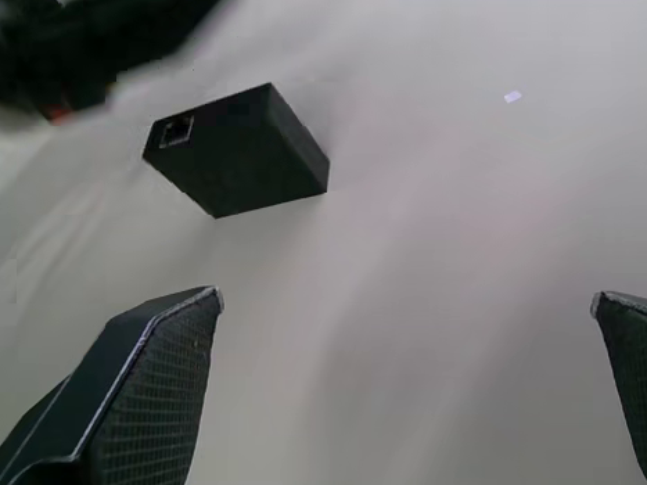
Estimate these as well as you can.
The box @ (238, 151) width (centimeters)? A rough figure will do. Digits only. 6
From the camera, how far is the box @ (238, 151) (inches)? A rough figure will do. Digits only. 8
